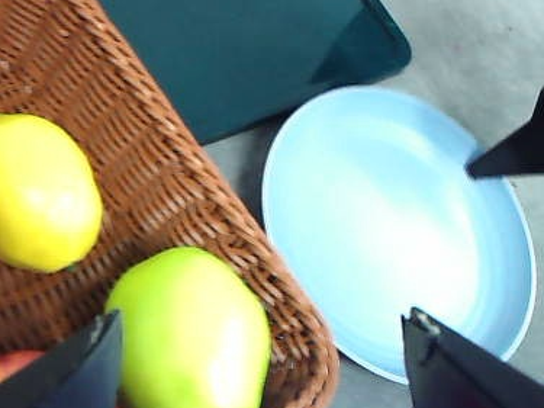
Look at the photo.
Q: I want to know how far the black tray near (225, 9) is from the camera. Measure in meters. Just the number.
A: 0.468
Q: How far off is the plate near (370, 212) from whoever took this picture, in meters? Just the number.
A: 0.446
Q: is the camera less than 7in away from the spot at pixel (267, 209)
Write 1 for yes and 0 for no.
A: 0
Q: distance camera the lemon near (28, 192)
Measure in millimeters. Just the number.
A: 280
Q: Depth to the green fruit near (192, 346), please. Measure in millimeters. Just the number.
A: 258
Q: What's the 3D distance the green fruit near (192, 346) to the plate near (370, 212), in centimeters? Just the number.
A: 21.7
